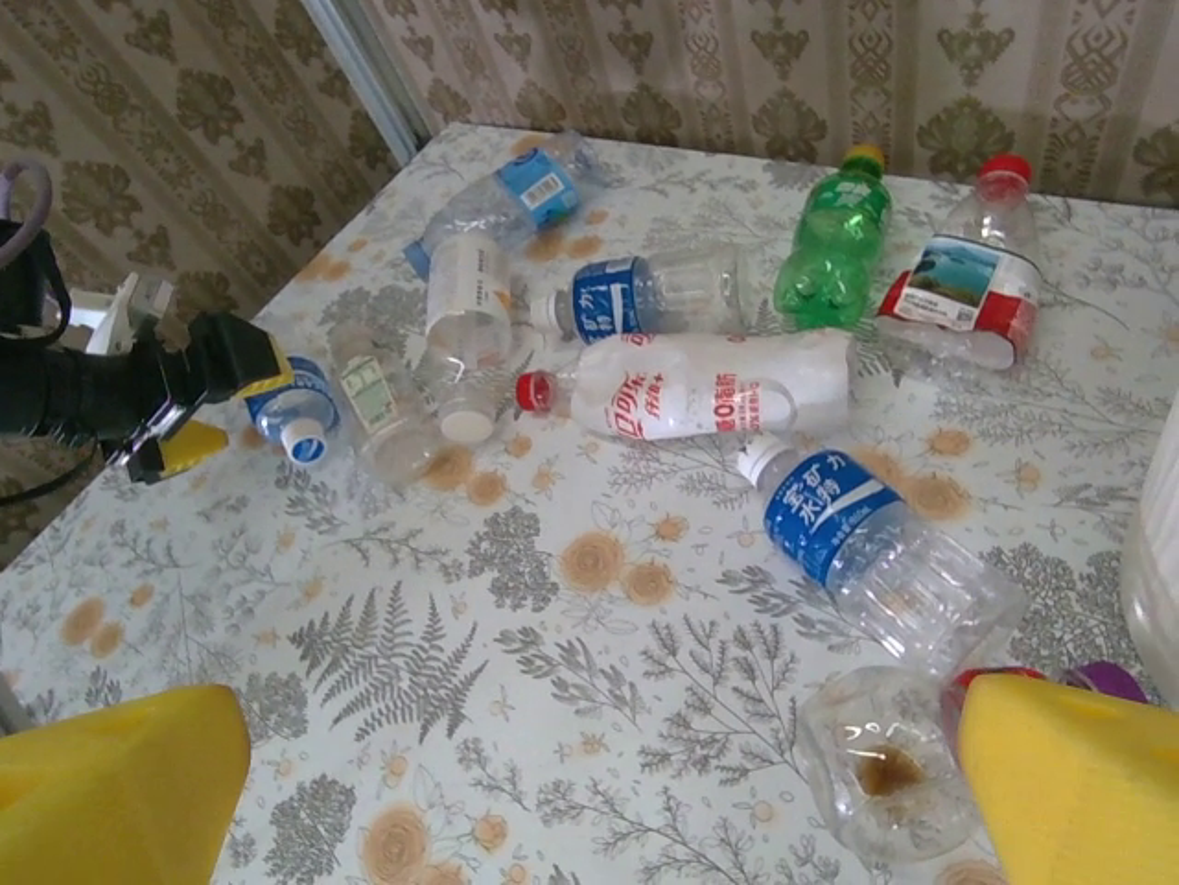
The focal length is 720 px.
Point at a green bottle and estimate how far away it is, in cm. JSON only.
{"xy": [824, 277], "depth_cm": 46.7}
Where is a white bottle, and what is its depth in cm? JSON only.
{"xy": [636, 386], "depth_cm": 47.7}
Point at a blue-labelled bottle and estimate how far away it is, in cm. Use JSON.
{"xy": [940, 607], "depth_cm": 35.0}
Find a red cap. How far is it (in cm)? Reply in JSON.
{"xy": [1014, 165], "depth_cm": 47.2}
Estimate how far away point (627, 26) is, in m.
0.621
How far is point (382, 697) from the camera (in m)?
0.451
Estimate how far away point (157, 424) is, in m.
0.472
